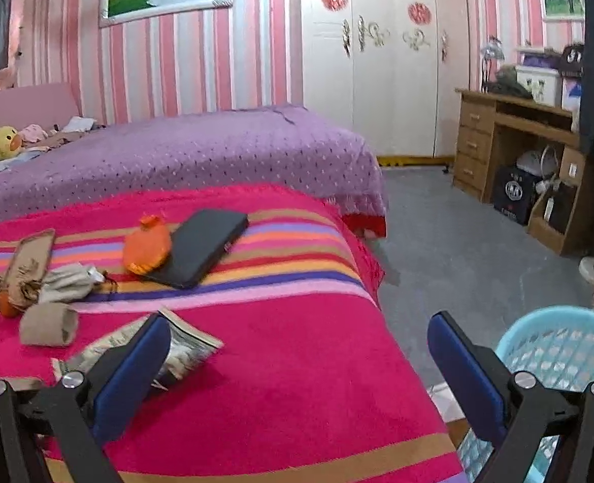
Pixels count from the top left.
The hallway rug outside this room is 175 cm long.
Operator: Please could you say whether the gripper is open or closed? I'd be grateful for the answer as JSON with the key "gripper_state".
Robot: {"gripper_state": "open"}
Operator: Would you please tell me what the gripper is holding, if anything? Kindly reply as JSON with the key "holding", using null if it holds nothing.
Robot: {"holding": null}
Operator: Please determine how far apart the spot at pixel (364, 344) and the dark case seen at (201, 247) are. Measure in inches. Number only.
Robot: 8
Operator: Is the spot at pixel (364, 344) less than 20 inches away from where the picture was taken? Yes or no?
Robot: Yes.
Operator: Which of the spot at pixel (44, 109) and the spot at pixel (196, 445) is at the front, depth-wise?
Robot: spot at pixel (196, 445)
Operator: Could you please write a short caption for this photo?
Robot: A bedroom with pink striped walls, seen over a bright striped cover with various small items lying on it.
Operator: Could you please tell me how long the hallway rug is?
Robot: The hallway rug is 175 cm long.
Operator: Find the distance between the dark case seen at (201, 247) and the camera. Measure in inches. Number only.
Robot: 13
